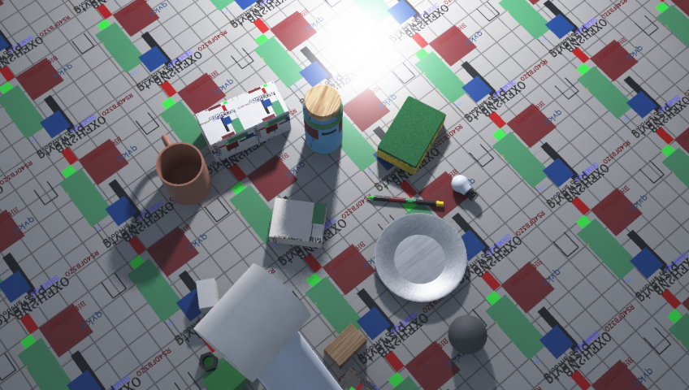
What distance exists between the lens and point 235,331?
0.639 metres

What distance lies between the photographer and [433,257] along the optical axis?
4.264 feet

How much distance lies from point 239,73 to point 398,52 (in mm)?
282

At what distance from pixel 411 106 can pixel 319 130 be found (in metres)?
0.181

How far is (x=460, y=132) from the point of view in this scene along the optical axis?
1382mm

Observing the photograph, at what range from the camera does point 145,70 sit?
1420mm

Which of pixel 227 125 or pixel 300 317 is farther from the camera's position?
pixel 227 125

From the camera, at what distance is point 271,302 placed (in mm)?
648

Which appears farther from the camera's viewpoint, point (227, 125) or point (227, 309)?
point (227, 125)

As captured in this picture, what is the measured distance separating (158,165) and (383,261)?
38.4cm

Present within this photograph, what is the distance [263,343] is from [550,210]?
80.3 centimetres

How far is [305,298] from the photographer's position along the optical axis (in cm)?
127.9

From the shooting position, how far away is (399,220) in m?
1.307

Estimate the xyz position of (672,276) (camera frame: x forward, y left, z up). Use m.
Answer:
(1.296, -0.521, -0.130)

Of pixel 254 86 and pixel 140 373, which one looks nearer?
pixel 140 373

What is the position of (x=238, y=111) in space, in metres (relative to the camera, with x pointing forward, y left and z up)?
(1.316, 0.171, 0.135)

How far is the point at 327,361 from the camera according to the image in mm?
1245
